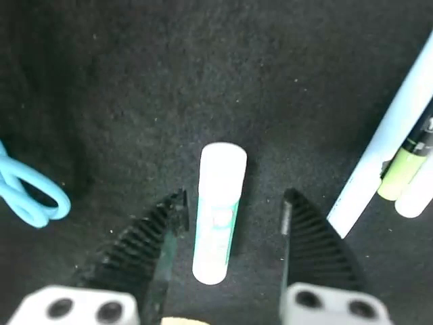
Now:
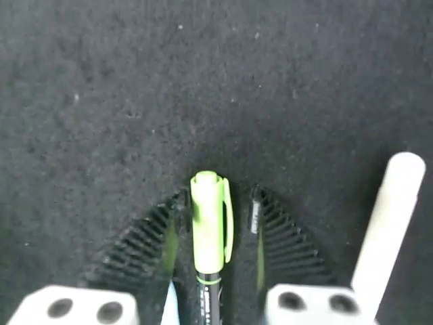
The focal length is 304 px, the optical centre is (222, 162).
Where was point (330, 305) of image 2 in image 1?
on the gripper
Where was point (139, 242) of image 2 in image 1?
on the gripper
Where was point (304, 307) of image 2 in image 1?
on the gripper
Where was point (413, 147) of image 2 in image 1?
out of view
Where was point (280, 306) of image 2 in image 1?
on the gripper
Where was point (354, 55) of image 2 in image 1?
out of view
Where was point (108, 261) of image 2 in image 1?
on the gripper
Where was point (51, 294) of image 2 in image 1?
on the gripper
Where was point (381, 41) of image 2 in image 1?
out of view
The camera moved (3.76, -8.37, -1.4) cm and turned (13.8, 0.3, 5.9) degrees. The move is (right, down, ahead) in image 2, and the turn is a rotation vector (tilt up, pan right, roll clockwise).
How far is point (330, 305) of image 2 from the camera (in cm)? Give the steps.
Same point in image 1: it moves with the camera, so can't triangulate
Depth ≈ 7.5 cm
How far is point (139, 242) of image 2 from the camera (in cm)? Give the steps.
Same point in image 1: it moves with the camera, so can't triangulate
Depth ≈ 9.8 cm
